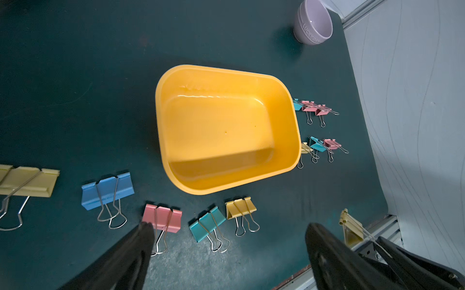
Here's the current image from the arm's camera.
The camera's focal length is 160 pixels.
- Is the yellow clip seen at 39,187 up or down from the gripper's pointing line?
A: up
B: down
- B
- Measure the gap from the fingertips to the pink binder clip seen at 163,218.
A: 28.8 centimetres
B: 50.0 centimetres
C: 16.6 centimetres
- C
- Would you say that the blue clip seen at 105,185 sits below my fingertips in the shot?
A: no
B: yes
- A
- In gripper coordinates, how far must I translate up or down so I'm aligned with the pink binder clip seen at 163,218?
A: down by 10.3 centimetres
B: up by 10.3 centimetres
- A
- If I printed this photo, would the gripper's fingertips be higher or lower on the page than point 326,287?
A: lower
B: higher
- B
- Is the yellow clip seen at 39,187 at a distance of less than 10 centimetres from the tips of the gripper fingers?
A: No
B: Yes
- A
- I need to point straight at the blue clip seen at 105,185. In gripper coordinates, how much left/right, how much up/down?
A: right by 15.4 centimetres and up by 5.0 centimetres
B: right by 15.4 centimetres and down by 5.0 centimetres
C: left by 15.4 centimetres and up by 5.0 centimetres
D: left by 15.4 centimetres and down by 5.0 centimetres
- D
